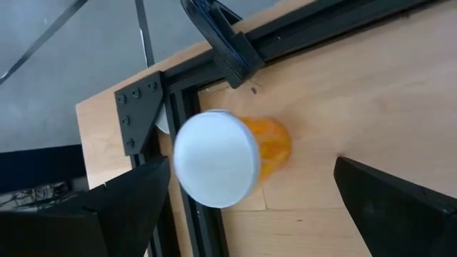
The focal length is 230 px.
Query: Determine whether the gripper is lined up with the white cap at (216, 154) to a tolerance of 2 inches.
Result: Yes
